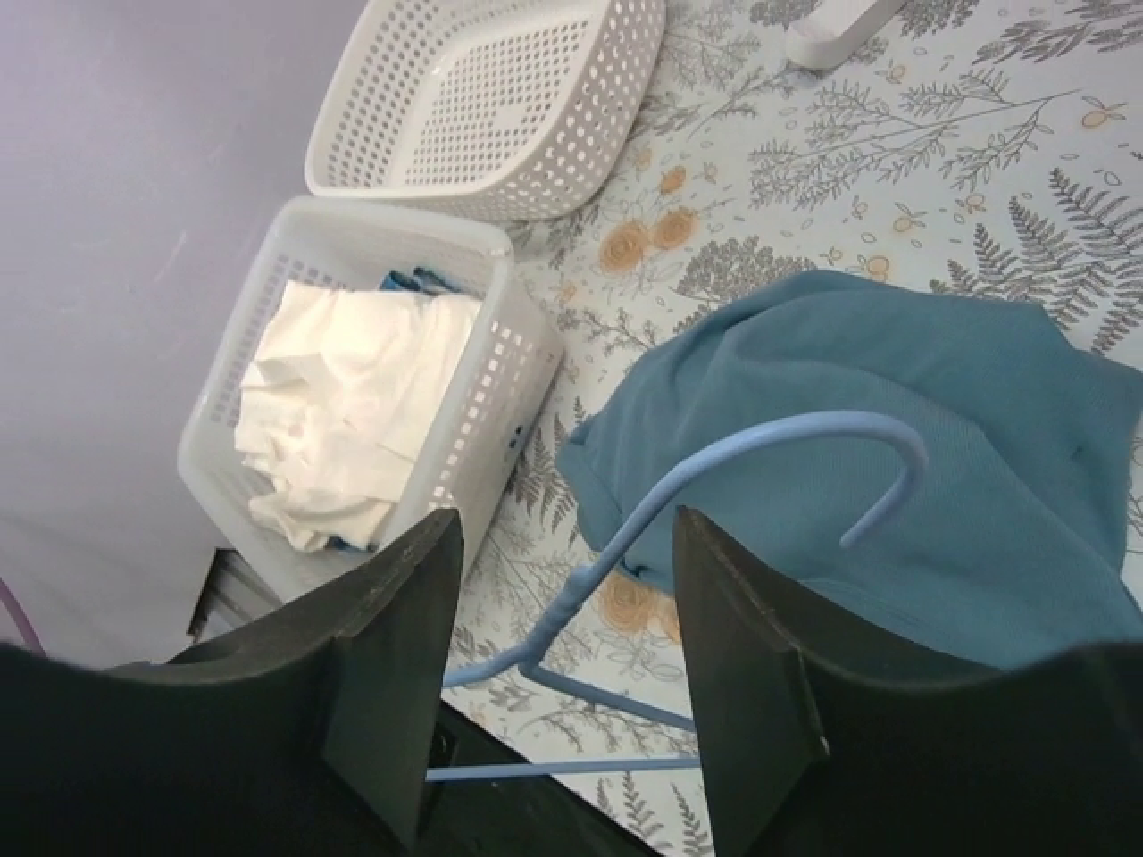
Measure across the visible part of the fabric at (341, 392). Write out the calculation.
True size ≈ 21.1 cm
Edge pixels: (281, 532), (385, 291)
Size in pixels = √((385 - 281)² + (532 - 291)²) = 262 px
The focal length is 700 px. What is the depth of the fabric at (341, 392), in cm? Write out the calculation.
Distance from the camera = focal length × true size / size in pixels = 700 × 21.1 / 262 = 56.4 cm
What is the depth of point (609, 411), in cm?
40.7
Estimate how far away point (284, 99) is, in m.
0.708
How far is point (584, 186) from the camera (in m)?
0.497
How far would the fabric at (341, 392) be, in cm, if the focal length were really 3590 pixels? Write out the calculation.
Distance from the camera = focal length × true size / size in pixels = 3590 × 21.1 / 262 = 289.1 cm
